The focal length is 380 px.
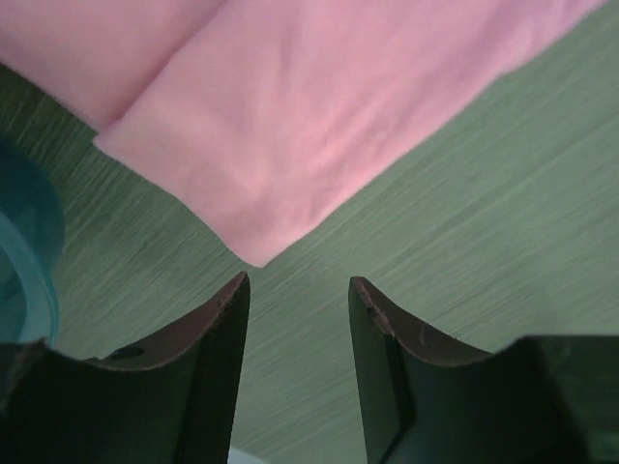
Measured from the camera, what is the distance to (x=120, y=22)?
6.66 inches

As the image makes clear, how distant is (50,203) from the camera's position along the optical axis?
202 millimetres

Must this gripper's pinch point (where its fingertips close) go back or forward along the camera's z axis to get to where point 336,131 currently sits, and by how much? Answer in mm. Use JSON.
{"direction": "forward", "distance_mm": 47}

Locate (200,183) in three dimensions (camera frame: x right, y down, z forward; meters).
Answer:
(-0.063, -0.029, 0.216)

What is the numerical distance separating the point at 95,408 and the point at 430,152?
7.94 inches

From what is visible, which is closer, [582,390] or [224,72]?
[582,390]

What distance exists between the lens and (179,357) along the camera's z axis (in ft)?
0.226

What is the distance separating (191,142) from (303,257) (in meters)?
0.100

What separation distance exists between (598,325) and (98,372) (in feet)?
1.203

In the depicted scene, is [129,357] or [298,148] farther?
[298,148]

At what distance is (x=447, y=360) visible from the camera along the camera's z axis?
0.065 metres

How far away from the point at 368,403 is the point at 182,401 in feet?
0.194

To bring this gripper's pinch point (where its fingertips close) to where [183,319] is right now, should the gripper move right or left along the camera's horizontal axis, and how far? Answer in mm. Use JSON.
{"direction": "left", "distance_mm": 29}

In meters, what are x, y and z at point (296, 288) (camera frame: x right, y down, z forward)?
(-0.010, 0.038, 0.266)

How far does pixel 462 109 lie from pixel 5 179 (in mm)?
231

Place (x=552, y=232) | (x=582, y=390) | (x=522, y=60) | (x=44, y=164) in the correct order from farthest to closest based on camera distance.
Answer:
(x=552, y=232) > (x=44, y=164) > (x=522, y=60) > (x=582, y=390)

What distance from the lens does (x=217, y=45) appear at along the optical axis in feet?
0.574

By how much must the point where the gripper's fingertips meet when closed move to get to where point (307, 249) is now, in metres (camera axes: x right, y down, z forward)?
(0.001, -0.008, 0.098)

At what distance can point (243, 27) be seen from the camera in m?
0.171

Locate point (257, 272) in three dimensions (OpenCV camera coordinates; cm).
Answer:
(-3.6, 2.6, 25.7)

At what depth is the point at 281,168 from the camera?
21.2cm

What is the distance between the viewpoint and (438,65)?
0.585 feet

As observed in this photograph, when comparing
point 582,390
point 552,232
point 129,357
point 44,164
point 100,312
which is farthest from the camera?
point 100,312

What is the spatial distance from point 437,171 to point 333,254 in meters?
0.083

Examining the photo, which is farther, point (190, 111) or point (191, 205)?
point (191, 205)

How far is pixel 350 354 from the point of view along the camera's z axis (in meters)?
0.310

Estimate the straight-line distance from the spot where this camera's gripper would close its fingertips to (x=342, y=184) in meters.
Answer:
0.083
